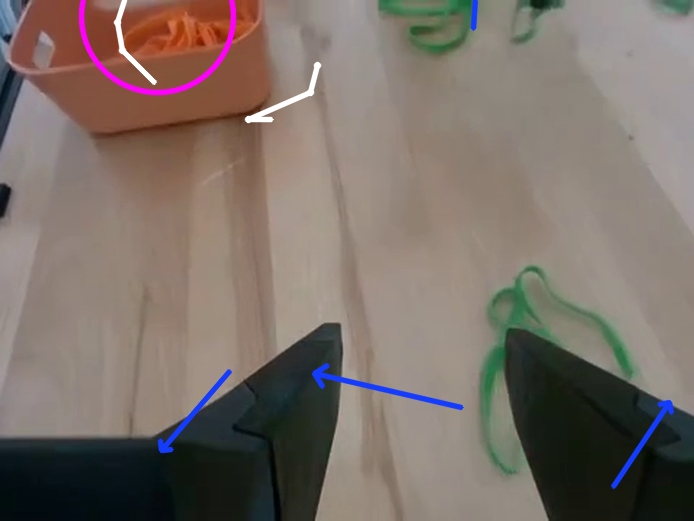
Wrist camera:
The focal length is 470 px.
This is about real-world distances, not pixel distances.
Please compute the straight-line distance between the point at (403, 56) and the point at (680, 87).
7.7 in
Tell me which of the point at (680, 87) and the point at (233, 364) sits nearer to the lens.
the point at (233, 364)
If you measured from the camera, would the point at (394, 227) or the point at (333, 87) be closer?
the point at (394, 227)
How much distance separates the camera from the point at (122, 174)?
12.5 in
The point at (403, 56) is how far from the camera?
13.8 in
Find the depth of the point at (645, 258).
9.5 in
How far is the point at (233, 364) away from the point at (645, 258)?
8.8 in
